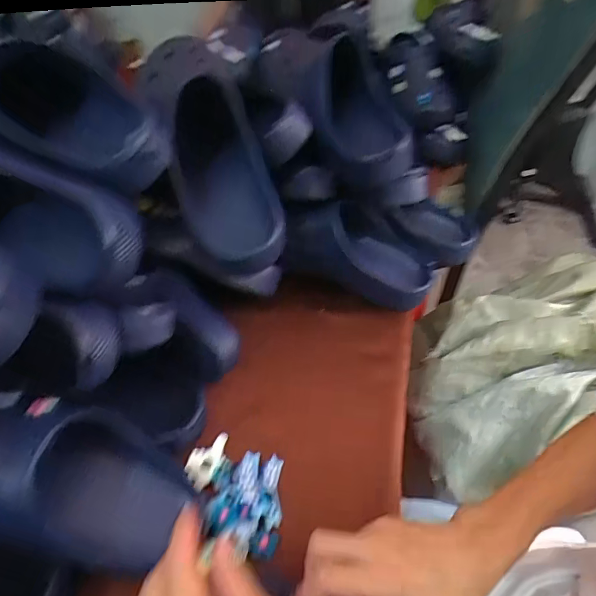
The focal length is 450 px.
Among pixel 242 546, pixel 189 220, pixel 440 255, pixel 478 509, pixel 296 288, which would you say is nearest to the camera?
pixel 478 509

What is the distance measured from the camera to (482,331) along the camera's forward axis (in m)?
0.879

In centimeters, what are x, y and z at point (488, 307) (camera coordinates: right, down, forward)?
(38.8, 1.9, 91.4)

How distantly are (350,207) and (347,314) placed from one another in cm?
14.2

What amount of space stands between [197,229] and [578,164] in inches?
73.14

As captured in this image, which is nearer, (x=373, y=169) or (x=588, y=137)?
(x=373, y=169)

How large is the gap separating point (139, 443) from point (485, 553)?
0.294 metres

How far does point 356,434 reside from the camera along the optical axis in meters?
0.526

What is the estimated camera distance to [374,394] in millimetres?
544

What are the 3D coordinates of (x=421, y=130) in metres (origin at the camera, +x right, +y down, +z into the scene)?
(0.226, -0.308, 0.823)

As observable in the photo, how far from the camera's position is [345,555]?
12.58 inches

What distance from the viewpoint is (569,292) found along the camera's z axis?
92.1cm

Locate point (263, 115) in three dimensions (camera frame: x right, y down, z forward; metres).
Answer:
(-0.044, -0.234, 0.574)

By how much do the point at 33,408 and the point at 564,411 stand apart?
81.1cm

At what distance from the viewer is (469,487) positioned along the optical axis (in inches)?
32.56

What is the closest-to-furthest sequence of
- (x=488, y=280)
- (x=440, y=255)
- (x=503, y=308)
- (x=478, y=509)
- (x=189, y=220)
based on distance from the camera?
(x=478, y=509) → (x=189, y=220) → (x=440, y=255) → (x=503, y=308) → (x=488, y=280)

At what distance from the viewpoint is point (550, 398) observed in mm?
792

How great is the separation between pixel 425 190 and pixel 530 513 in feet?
1.208

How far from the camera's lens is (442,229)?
75.9 centimetres

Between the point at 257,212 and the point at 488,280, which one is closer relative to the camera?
the point at 257,212

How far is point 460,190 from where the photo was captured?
1.011 meters

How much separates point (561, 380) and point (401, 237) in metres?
0.424

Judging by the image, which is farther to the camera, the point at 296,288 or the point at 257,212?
the point at 296,288
